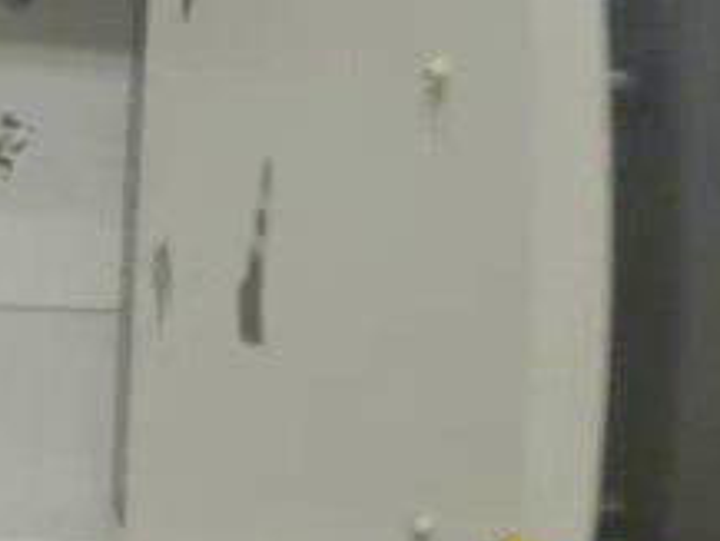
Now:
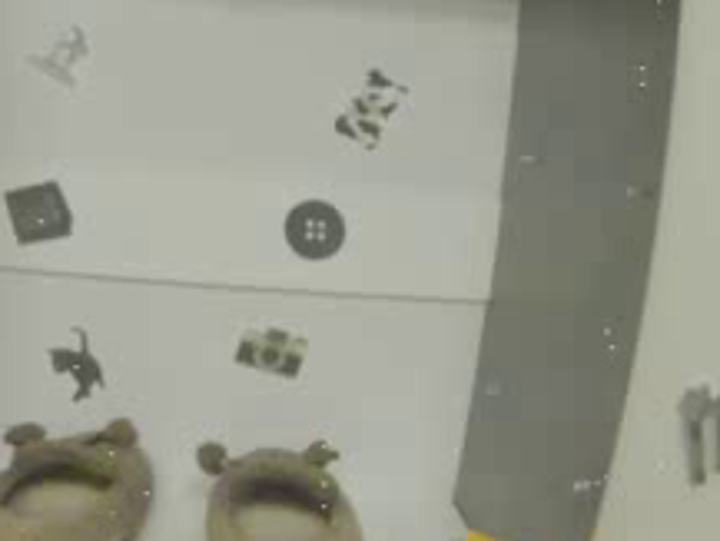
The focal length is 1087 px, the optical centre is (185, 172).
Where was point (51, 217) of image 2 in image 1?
out of view
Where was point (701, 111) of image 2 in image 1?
[170, 56]
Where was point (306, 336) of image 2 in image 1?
out of view
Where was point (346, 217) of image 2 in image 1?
out of view
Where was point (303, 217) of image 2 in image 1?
out of view
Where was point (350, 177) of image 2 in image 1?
out of view
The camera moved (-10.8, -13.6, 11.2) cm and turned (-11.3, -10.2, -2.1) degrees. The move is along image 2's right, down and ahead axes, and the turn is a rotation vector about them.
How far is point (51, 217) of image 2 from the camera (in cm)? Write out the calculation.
Match in image 1: out of view, so can't triangulate
Depth ≈ 67.5 cm
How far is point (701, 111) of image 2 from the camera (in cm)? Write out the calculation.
Match in image 1: (170, 56)
Lens distortion: too large to triangulate
Depth ≈ 37.8 cm
